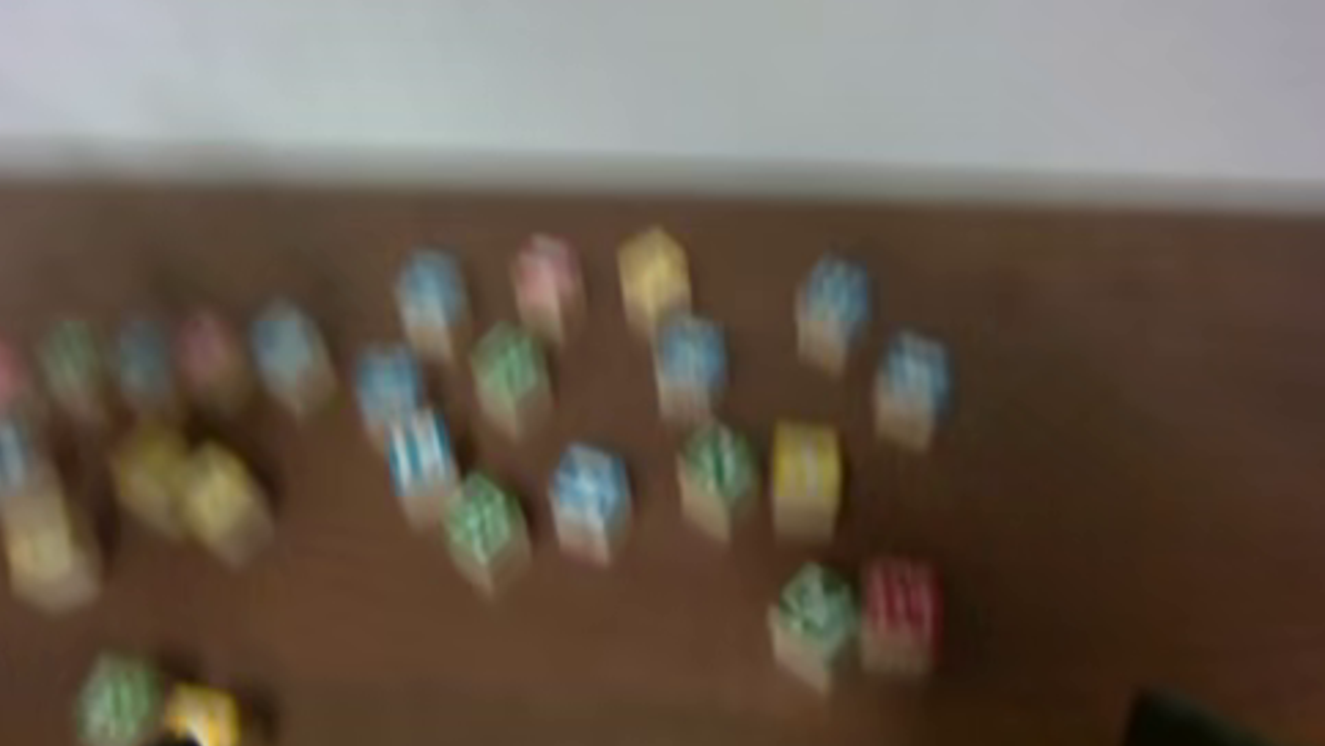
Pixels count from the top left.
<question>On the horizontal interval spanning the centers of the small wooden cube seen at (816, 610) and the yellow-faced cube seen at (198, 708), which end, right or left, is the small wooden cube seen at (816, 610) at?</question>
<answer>right</answer>
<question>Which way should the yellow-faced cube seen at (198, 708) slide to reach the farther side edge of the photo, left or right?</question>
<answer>right</answer>
